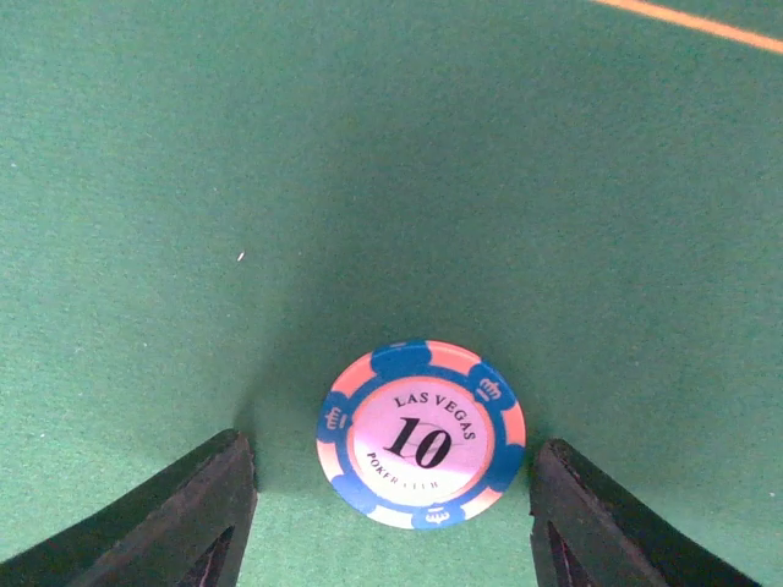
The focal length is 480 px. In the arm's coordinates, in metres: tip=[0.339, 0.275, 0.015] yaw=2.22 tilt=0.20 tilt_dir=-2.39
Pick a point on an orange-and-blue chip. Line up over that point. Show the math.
Orange-and-blue chip: at (422, 422)
Where the gripper would land: (397, 462)
Offset right in the picture ~ 0.004 m
Offset up in the picture ~ 0.009 m
Picture right, in the arm's axes = (cos(yaw), sin(yaw)) = (cos(2.22), sin(2.22)) = (-0.605, 0.797)
Picture up, in the arm's axes = (-sin(yaw), cos(yaw)) = (-0.797, -0.605)
Move = offset right * picture right + offset up * picture up = 0.004 * (-0.605, 0.797) + 0.009 * (-0.797, -0.605) = (-0.010, -0.002) m
Goal = tip + move = (0.339, 0.275) + (-0.010, -0.002) = (0.329, 0.273) m
Length of the move = sqrt((-0.010)**2 + (-0.002)**2) = 0.010 m
Lined up already (within 0.02 m)? 0.010 < 0.02, so yes
